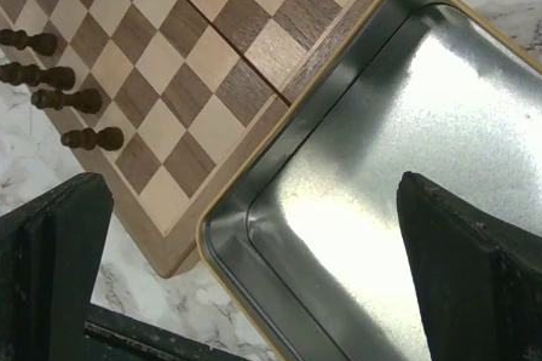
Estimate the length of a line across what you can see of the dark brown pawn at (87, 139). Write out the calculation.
Real span ≈ 4.1 cm
Edge pixels: (62, 139), (122, 139)
Span in pixels = 122 - 62 = 60 px
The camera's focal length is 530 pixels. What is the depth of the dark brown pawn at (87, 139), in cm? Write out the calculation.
Distance = focal length · real span / span in pixels = 530 · 4.1 / 60 = 36.2 cm
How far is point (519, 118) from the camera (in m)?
0.253
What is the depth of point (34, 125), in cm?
43.8
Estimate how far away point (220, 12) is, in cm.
31.4
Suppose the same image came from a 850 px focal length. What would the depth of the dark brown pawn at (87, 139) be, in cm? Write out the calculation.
Distance = focal length · real span / span in pixels = 850 · 4.1 / 60 = 58.1 cm
